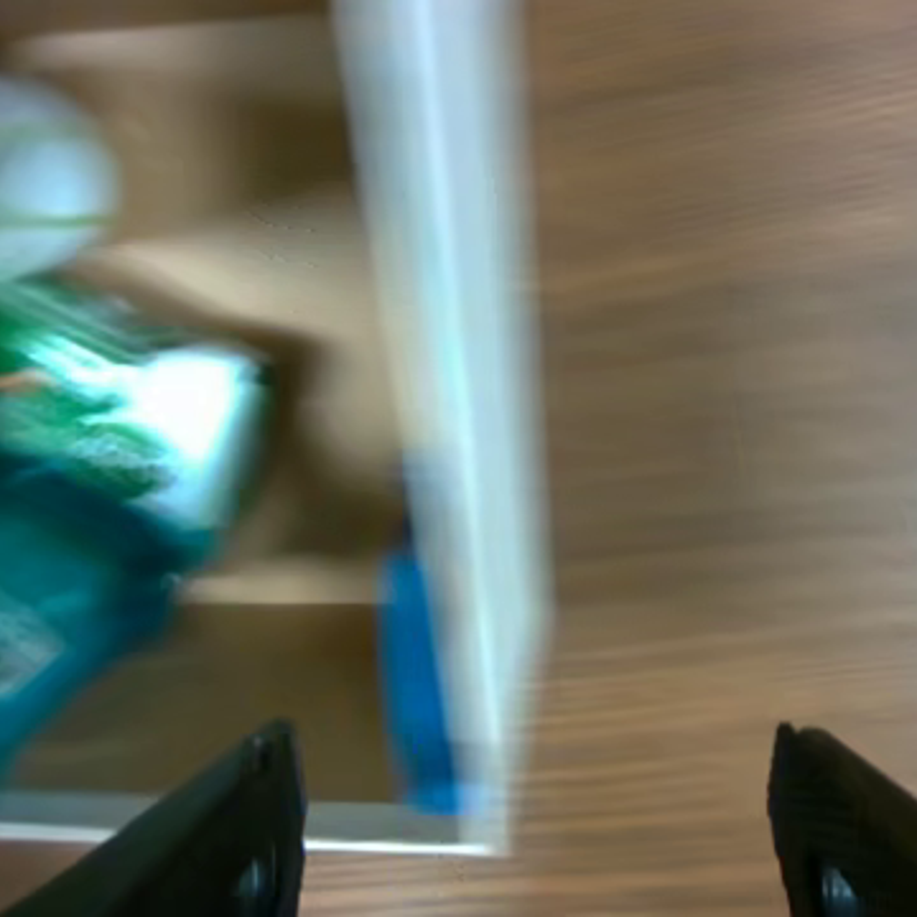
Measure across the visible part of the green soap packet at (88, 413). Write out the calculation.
Physical size ≈ 5.1 cm
Endpoints: (66, 470), (130, 312)
Size in pixels = √((130 − 66)² + (470 − 312)²) = 170 px
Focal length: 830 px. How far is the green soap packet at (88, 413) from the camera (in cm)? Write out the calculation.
Distance from the camera = focal length × physical size ÷ size in pixels = 830 × 5.1 ÷ 170 = 24.9 cm
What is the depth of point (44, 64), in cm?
22.7
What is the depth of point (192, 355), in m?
0.241
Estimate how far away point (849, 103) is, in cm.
21.6
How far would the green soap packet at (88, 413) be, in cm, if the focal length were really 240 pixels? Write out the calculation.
Distance from the camera = focal length × physical size ÷ size in pixels = 240 × 5.1 ÷ 170 = 7.2 cm
